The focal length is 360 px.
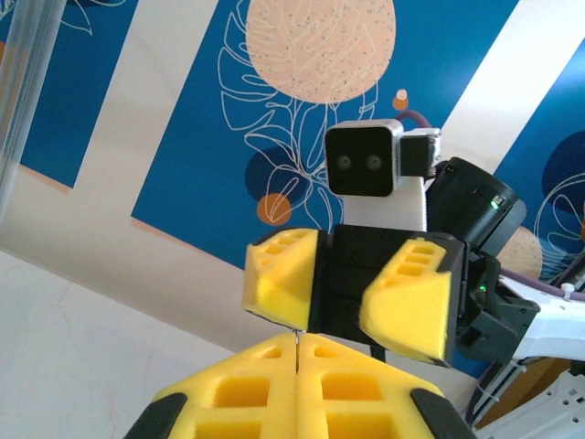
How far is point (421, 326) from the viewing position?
13.1cm

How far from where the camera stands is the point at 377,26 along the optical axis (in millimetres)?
564

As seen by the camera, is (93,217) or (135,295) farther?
(135,295)

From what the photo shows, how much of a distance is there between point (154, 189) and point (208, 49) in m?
0.255

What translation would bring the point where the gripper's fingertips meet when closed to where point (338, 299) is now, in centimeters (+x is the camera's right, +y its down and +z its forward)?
(2.6, 1.3, 12.1)

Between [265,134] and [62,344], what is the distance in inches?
17.24

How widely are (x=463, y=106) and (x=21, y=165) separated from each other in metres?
0.773

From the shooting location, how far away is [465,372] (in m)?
0.742

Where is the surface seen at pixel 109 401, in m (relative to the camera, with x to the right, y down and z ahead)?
(-0.238, 0.235, 0.460)

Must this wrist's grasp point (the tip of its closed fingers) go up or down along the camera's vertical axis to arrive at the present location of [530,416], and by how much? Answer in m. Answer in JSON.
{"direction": "down", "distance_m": 0.181}

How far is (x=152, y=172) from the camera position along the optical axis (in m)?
0.632

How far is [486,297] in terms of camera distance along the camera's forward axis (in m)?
0.274

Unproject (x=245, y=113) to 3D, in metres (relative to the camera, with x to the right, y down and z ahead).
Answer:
(-0.080, -0.176, 0.603)

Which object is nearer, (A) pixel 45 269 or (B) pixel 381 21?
(B) pixel 381 21

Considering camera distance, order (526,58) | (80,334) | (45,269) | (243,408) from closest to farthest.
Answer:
(243,408)
(80,334)
(526,58)
(45,269)

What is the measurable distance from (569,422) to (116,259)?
70.4 cm

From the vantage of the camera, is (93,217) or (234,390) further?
(93,217)

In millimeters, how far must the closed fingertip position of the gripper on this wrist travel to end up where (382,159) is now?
136

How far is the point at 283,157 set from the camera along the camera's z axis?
623 mm

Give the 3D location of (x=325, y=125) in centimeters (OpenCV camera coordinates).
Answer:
(5.5, -15.7, 60.7)

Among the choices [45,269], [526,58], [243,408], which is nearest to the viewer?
[243,408]

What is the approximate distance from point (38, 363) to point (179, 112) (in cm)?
41.7

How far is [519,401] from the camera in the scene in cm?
68.5

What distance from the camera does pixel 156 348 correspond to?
57.7cm

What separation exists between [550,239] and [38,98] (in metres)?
0.939

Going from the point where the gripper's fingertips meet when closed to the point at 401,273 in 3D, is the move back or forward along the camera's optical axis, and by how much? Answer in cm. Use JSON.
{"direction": "forward", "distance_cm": 5.6}

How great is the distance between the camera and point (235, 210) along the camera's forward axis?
0.651 meters
